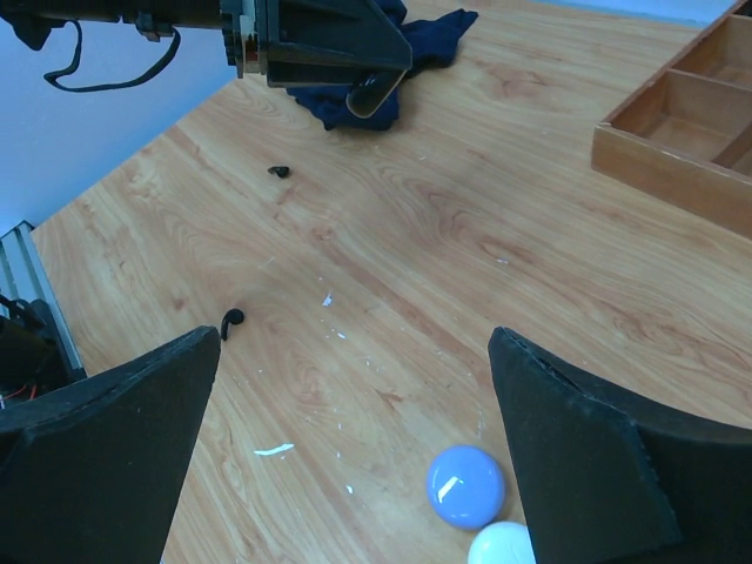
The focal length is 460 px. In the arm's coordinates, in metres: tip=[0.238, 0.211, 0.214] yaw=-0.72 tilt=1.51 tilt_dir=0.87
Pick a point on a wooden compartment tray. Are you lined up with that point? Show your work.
Wooden compartment tray: at (700, 176)
Going straight down, the gripper lands at: (443, 475)
Gap right in the picture ≈ 0.212 m
Gap up in the picture ≈ 0.187 m
Picture right, in the arm's axes = (cos(yaw), sin(yaw)) = (cos(-0.72), sin(-0.72)) = (0.752, -0.659)
Picture up, in the arm's axes = (-sin(yaw), cos(yaw)) = (0.659, 0.752)
Move = gap right * picture right + gap up * picture up = 0.212 * (0.752, -0.659) + 0.187 * (0.659, 0.752) = (0.283, 0.001) m
Target = tip + move = (0.238, 0.211) + (0.283, 0.001) = (0.521, 0.212) m
Length of the move = sqrt(0.283^2 + 0.001^2) = 0.283 m
Lined up (within 0.02 m)? 0.283 >= 0.02, so no
